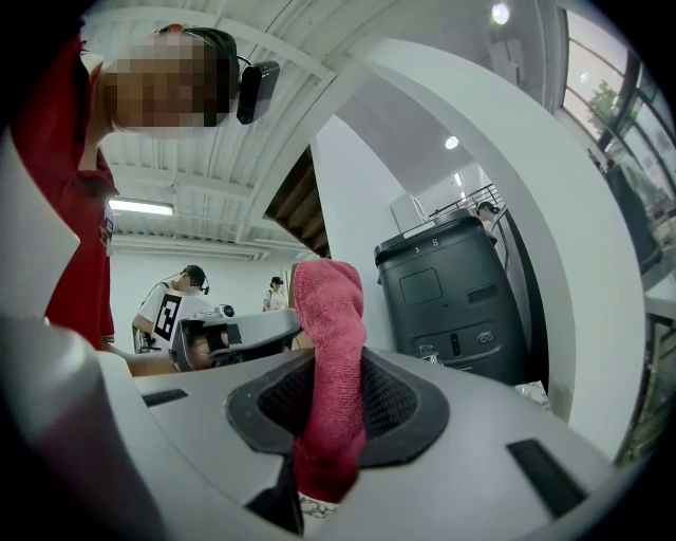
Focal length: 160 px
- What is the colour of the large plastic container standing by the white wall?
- Dark grey or black
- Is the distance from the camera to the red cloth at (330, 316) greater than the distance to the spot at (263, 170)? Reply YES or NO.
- NO
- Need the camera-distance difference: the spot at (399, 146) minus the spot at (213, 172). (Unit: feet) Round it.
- 3 ft
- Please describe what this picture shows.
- A gripper holds a pinkish-red cloth upright in a white-walled room, with a person in a red top close by on the left, other people in the background and a large dark container on the right.
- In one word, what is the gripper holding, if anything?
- Cloth
